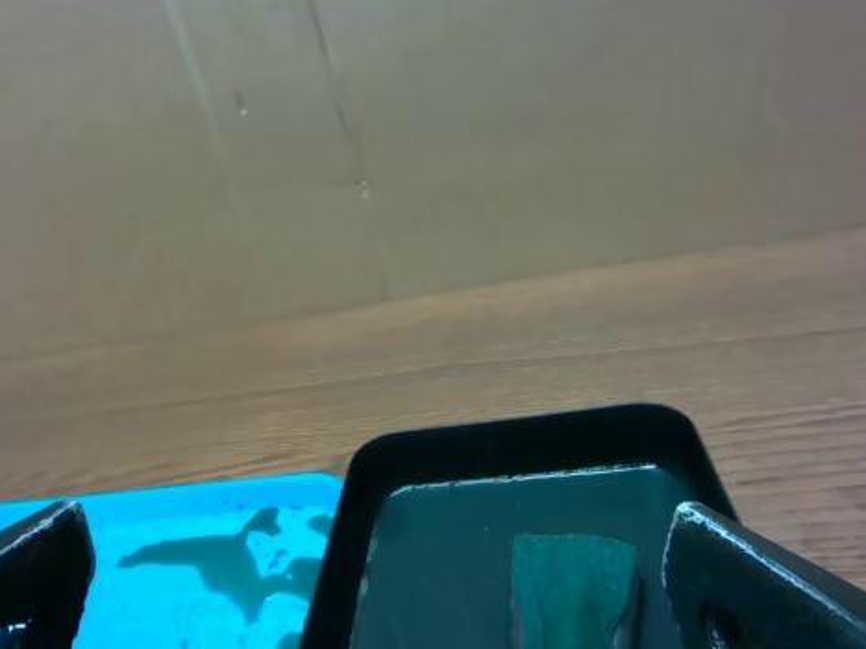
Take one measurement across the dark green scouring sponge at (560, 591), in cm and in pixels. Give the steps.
Actual size ≈ 5.0 cm
Opposite edges: (513, 591), (637, 591)
Size in pixels = 637 - 513 = 124 px
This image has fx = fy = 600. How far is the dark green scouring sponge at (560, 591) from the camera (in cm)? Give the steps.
Distance = focal length × actual size / size in pixels = 600 × 5.0 / 124 = 24.2 cm
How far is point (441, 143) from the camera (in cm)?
58.6
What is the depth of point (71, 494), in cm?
47.8
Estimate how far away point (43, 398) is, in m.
0.670
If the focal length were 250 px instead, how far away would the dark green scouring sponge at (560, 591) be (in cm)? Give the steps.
Distance = focal length × actual size / size in pixels = 250 × 5.0 / 124 = 10.1 cm
